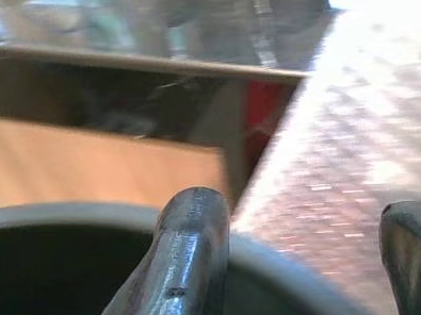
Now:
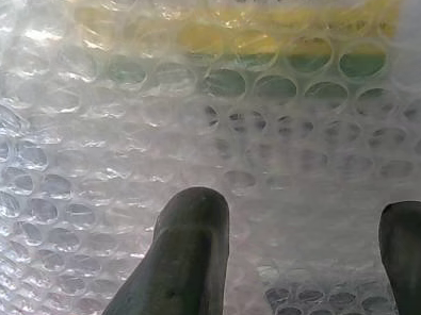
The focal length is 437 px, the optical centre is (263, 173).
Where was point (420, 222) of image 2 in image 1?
on the gripper
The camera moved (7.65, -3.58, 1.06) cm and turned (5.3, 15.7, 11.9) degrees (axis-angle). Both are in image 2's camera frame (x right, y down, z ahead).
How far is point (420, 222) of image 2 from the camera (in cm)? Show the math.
In image 1: it moves with the camera, so can't triangulate
Estimated depth: about 8.3 cm
